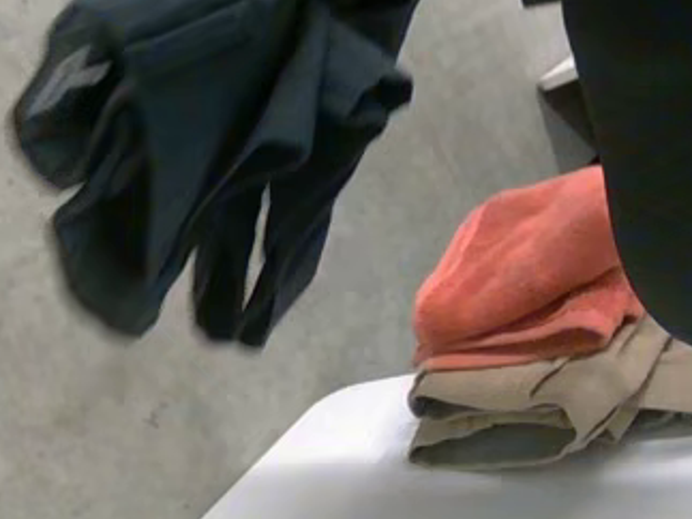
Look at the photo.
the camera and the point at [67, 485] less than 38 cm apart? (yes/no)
No

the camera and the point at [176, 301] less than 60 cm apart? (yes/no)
No

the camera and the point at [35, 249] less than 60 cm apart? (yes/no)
No

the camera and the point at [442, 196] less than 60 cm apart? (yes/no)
No

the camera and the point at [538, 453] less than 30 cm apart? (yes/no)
No

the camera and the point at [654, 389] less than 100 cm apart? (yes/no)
Yes

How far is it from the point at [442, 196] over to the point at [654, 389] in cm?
77.8 cm

